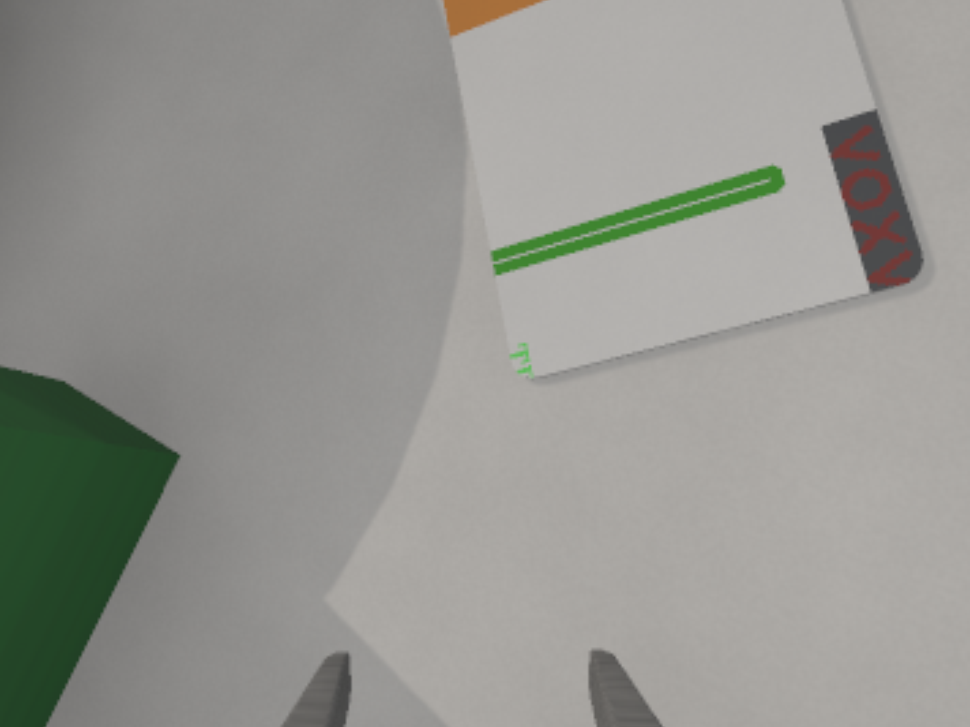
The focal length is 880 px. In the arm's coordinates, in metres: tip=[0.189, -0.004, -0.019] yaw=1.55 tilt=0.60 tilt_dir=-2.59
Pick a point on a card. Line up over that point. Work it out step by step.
Card: at (663, 77)
Going straight down, the gripper lands at: (508, 656)
Gap right in the picture: about 0.025 m
Gap up in the picture: about 0.080 m
Picture right, in the arm's axes = (cos(yaw), sin(yaw)) = (cos(1.55), sin(1.55)) = (0.021, 1.000)
Picture up, in the arm's axes = (-sin(yaw), cos(yaw)) = (-1.000, 0.021)
Move = gap right * picture right + gap up * picture up = 0.025 * (0.021, 1.000) + 0.080 * (-1.000, 0.021) = (-0.079, 0.027) m
Target = tip + move = (0.189, -0.004) + (-0.079, 0.027) = (0.110, 0.023) m
Length of the move = sqrt((-0.079)^2 + 0.027^2) = 0.083 m
Lined up already (within 0.02 m)? 0.083 >= 0.02, so no
